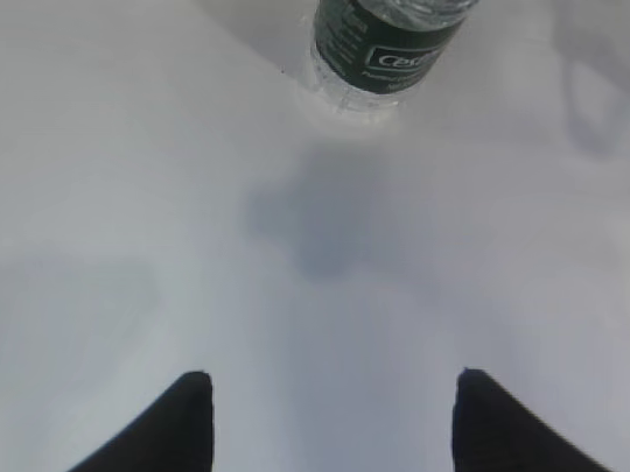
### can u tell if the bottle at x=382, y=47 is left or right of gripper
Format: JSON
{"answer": "right"}

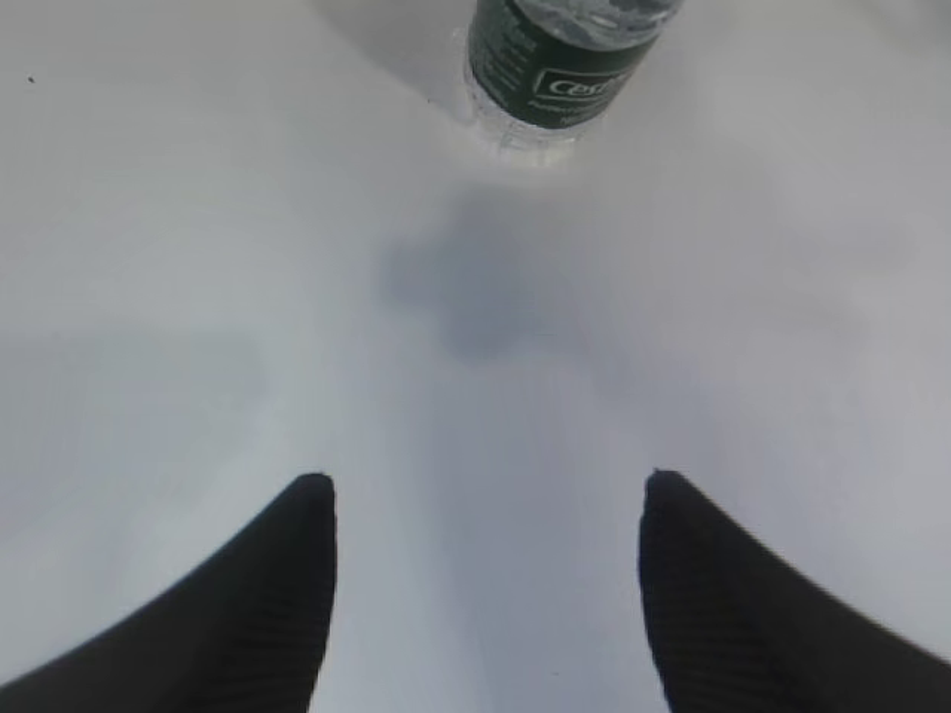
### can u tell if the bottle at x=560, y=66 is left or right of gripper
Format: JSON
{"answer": "right"}

